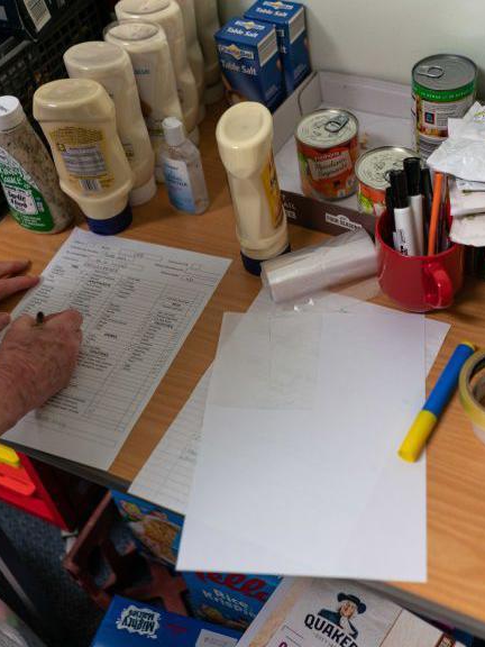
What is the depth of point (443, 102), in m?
1.000
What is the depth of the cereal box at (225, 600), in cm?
124.9
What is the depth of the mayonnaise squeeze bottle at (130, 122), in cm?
102.1
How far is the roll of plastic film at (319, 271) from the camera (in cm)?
94.0
